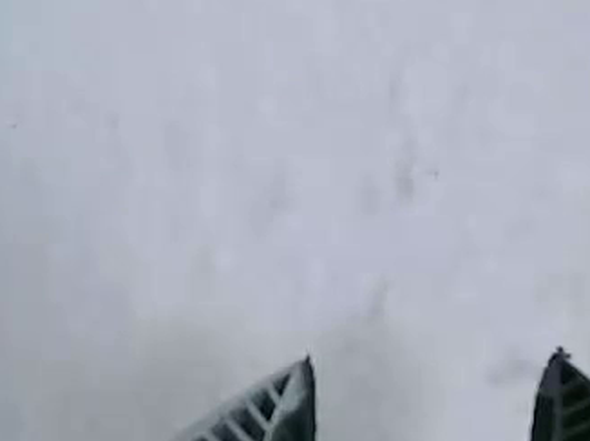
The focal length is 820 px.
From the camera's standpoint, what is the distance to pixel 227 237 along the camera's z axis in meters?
0.172

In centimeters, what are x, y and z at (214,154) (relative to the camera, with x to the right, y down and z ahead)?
(-1.7, -1.4, 17.9)

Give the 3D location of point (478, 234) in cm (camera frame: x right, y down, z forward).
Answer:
(3.7, 0.3, 16.4)

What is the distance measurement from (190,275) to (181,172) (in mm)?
24

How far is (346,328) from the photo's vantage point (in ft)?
0.528

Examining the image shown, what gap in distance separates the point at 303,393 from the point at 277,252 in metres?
0.050

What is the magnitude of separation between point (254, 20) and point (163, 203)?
0.157 ft

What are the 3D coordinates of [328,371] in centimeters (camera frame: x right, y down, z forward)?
(0.6, 2.9, 15.9)

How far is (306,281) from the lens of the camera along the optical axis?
16.6cm

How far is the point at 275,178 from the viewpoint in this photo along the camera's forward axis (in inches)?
6.89

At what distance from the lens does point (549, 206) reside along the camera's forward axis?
16.3 centimetres

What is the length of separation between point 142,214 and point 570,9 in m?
0.103

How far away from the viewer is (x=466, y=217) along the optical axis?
16.5cm

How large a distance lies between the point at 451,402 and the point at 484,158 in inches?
2.00

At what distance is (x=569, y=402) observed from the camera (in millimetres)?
118

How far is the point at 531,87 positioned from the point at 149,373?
0.324ft

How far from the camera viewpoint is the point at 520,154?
16.8 cm

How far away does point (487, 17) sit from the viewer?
0.181 metres
